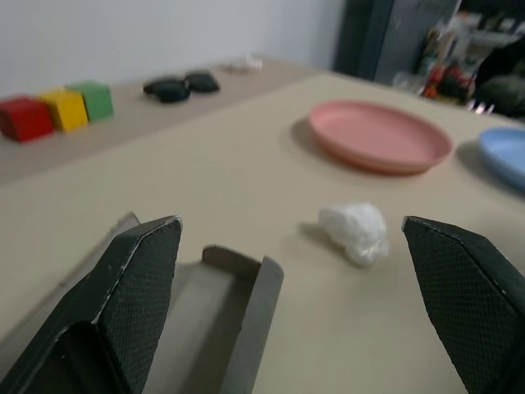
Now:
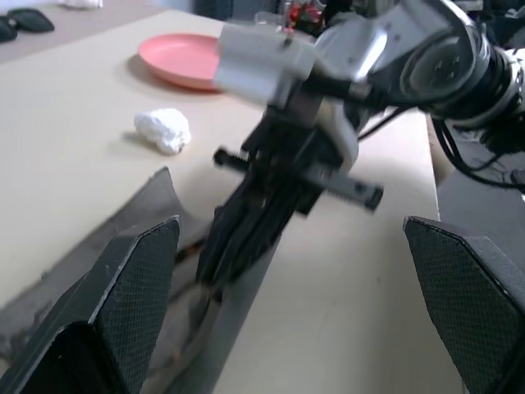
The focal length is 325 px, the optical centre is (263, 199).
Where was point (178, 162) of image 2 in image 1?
[372, 278]
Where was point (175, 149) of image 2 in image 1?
[371, 261]
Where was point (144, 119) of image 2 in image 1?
[336, 217]
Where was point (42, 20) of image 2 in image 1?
[212, 81]
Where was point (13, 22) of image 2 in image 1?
[187, 83]
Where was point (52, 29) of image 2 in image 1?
[218, 89]
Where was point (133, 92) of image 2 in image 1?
[303, 167]
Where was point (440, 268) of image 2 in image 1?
on the gripper
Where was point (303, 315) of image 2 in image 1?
out of view
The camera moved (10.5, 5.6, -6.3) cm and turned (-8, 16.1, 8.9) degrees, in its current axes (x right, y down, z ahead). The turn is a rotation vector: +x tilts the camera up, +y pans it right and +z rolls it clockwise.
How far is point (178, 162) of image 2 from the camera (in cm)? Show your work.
Match in image 1: (372, 278)
Lens distortion: small
Without the rotation = (372, 278) rotated by (8, -16.1, -8.9) degrees = (282, 219)
Parallax in x = 282 - 178 = 104 px
Pixels from centre = 282 - 263 = 19 px
Depth = (focal length * move right - pixels from centre * move ahead) / parallax = (325 * 10.5 - 19 * (-6.3)) / 104 = (3412.5 - (-119.7)) / 104 = 3532.2 / 104 = 34.0 cm
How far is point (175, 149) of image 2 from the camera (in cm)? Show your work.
Match in image 1: (371, 261)
Lens distortion: small
Without the rotation = (371, 261) rotated by (8, -16.1, -8.9) degrees = (280, 203)
Parallax in x = 280 - 175 = 105 px
Pixels from centre = 280 - 263 = 17 px
Depth = (focal length * move right - pixels from centre * move ahead) / parallax = (325 * 10.5 - 17 * (-6.3)) / 105 = (3412.5 - (-107.1)) / 105 = 3519.6 / 105 = 33.5 cm
